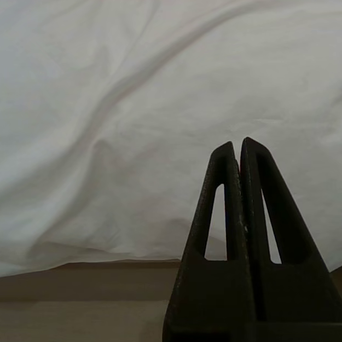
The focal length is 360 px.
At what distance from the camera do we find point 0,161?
1.051ft

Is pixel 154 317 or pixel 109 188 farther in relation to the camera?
pixel 154 317

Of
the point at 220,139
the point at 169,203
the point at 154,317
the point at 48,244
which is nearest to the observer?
the point at 220,139

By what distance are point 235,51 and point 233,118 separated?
0.055 metres

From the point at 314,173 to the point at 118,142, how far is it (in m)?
0.164

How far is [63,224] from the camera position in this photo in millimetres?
344

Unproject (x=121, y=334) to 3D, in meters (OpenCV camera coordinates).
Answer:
(-0.098, 0.328, 0.731)

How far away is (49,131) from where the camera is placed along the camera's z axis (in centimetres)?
31.1

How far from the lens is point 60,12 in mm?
332

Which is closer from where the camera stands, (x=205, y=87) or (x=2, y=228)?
(x=205, y=87)

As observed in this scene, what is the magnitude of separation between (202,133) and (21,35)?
185 mm

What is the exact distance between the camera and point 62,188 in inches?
12.75

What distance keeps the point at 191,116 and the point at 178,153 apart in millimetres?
32

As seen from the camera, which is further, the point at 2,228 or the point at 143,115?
the point at 2,228

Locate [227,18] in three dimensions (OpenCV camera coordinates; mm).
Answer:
(48, -128, 297)

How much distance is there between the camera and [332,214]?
302mm

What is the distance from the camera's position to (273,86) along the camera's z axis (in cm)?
27.4

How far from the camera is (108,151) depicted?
1.002 feet

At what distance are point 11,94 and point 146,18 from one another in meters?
0.132

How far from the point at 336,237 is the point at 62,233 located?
10.08 inches

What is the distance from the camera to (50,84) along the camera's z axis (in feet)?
1.024

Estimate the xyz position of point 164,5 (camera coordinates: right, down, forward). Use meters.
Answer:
(-0.005, -0.144, 0.314)

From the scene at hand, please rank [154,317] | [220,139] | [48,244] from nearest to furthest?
[220,139] < [48,244] < [154,317]
